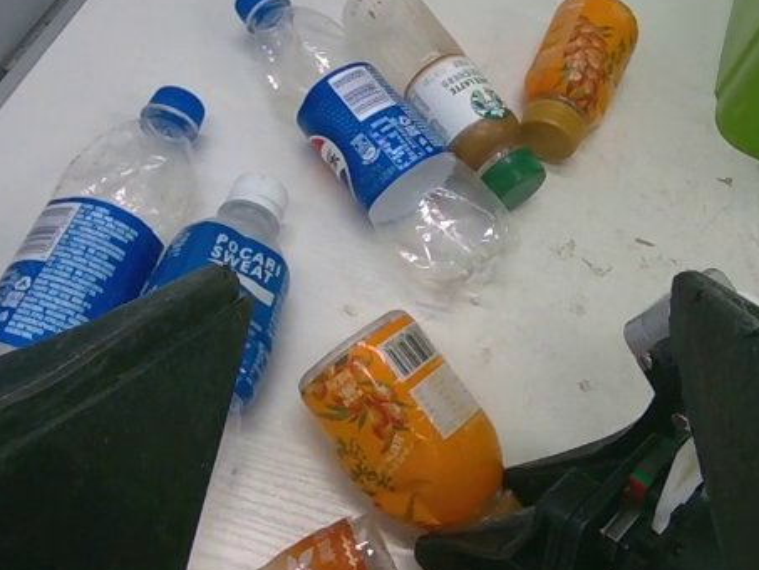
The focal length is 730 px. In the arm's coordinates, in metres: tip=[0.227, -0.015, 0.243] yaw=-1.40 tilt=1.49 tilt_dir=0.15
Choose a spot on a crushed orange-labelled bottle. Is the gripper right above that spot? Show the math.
Crushed orange-labelled bottle: pixel (406, 424)
Spot straight below the gripper: (350, 513)
Error right in the picture ≈ 0.016 m
Error up in the picture ≈ 0.024 m
Picture right, in the arm's axes = (cos(yaw), sin(yaw)) = (cos(-1.40), sin(-1.40)) = (0.170, -0.985)
Picture up, in the arm's axes = (-sin(yaw), cos(yaw)) = (0.985, 0.170)
Move = error right × picture right + error up × picture up = 0.016 × (0.170, -0.985) + 0.024 × (0.985, 0.170) = (0.026, -0.012) m
Target = tip + move = (0.227, -0.015) + (0.026, -0.012) = (0.253, -0.027) m
Distance to move = √(0.026² + (-0.012)²) = 0.029 m
Lined up (within 0.02 m)? 0.029 ≥ 0.02, so no
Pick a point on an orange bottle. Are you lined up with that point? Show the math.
Orange bottle: pixel (588, 41)
Spot straight below the gripper: (350, 513)
Error right in the picture ≈ 0.117 m
Error up in the picture ≈ 0.278 m
Picture right, in the arm's axes = (cos(yaw), sin(yaw)) = (cos(-1.40), sin(-1.40)) = (0.170, -0.985)
Picture up, in the arm's axes = (-sin(yaw), cos(yaw)) = (0.985, 0.170)
Move = error right × picture right + error up × picture up = 0.117 × (0.170, -0.985) + 0.278 × (0.985, 0.170) = (0.294, -0.068) m
Target = tip + move = (0.227, -0.015) + (0.294, -0.068) = (0.521, -0.083) m
Distance to move = √(0.294² + (-0.068)²) = 0.302 m
Lined up (within 0.02 m)? 0.302 ≥ 0.02, so no
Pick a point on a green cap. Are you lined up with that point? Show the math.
Green cap: pixel (515, 175)
Spot straight below the gripper: (350, 513)
Error right in the picture ≈ 0.073 m
Error up in the picture ≈ 0.179 m
Picture right, in the arm's axes = (cos(yaw), sin(yaw)) = (cos(-1.40), sin(-1.40)) = (0.170, -0.985)
Picture up, in the arm's axes = (-sin(yaw), cos(yaw)) = (0.985, 0.170)
Move = error right × picture right + error up × picture up = 0.073 × (0.170, -0.985) + 0.179 × (0.985, 0.170) = (0.189, -0.041) m
Target = tip + move = (0.227, -0.015) + (0.189, -0.041) = (0.416, -0.056) m
Distance to move = √(0.189² + (-0.041)²) = 0.193 m
Lined up (within 0.02 m)? 0.193 ≥ 0.02, so no
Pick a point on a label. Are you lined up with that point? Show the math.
Label: pixel (81, 267)
Spot straight below the gripper: (350, 513)
Error right in the picture ≈ -0.132 m
Error up in the picture ≈ 0.083 m
Picture right, in the arm's axes = (cos(yaw), sin(yaw)) = (cos(-1.40), sin(-1.40)) = (0.170, -0.985)
Picture up, in the arm's axes = (-sin(yaw), cos(yaw)) = (0.985, 0.170)
Move = error right × picture right + error up × picture up = -0.132 × (0.170, -0.985) + 0.083 × (0.985, 0.170) = (0.059, 0.144) m
Target = tip + move = (0.227, -0.015) + (0.059, 0.144) = (0.286, 0.129) m
Distance to move = √(0.059² + 0.144²) = 0.156 m
Lined up (within 0.02 m)? 0.156 ≥ 0.02, so no
